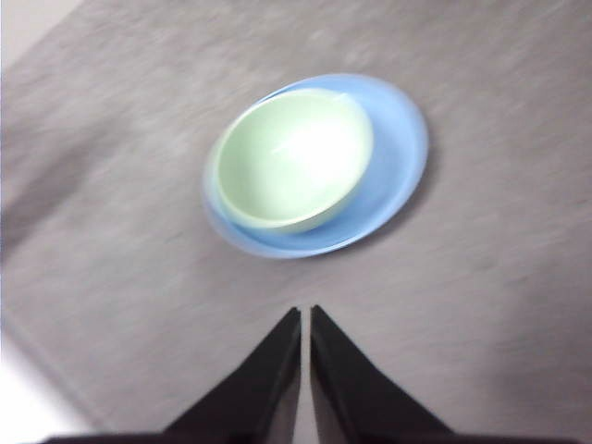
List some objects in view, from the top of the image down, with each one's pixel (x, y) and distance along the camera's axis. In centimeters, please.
1. light green bowl: [290, 161], 40.2 cm
2. blue plate: [397, 165], 37.6 cm

